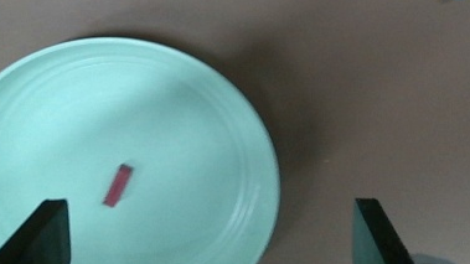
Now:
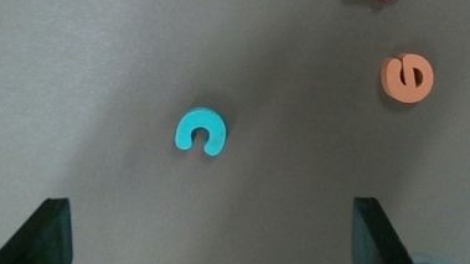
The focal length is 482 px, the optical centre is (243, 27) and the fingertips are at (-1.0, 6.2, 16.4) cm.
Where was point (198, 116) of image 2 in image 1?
out of view
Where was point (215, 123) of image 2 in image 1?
out of view
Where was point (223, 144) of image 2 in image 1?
out of view
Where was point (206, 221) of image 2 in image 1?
[419, 41]
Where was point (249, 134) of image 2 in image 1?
out of view
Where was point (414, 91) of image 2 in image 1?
out of view
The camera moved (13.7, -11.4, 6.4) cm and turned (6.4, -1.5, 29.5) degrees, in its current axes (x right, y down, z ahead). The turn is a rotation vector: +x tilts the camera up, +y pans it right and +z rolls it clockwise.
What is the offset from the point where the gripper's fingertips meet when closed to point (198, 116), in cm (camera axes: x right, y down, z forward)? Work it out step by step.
Match in image 1: out of view, so can't triangulate
Estimated depth ≈ 23.3 cm
Right of the camera = (x - centre x) * depth / focal length = (198 - 243) * 23.3 / 482 = -2.2 cm
Down from the camera = (y - centre y) * depth / focal length = (116 - 27) * 23.3 / 482 = 4.3 cm
Offset = (right, down, depth) - fingertips = (-2.2, 4.3, 23.3) - (-1.0, 6.2, 16.4) = (-1.2, -1.9, 6.9) cm
If I closed now, would that point be between the fingertips? no
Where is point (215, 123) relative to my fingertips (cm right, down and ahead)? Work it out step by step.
Match in image 1: out of view, so can't triangulate
Estimated depth ≈ 23.4 cm
Right of the camera = (x - centre x) * depth / focal length = (215 - 243) * 23.4 / 482 = -1.4 cm
Down from the camera = (y - centre y) * depth / focal length = (123 - 27) * 23.4 / 482 = 4.7 cm
Offset = (right, down, depth) - fingertips = (-1.4, 4.7, 23.4) - (-1.0, 6.2, 16.4) = (-0.4, -1.5, 7.0) cm
If I closed now, would that point be between the fingertips? no
